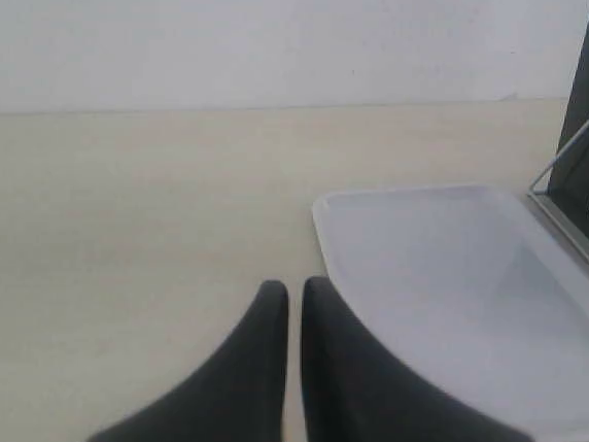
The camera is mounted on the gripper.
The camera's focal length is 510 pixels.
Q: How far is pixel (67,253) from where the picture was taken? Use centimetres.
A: 43.1 centimetres
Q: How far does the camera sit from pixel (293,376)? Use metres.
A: 0.328 metres
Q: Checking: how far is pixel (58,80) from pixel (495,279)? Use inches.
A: 21.8 inches
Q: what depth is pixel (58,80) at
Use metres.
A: 0.632 metres
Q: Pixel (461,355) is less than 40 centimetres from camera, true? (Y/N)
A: Y
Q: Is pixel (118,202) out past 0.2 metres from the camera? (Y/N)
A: Y
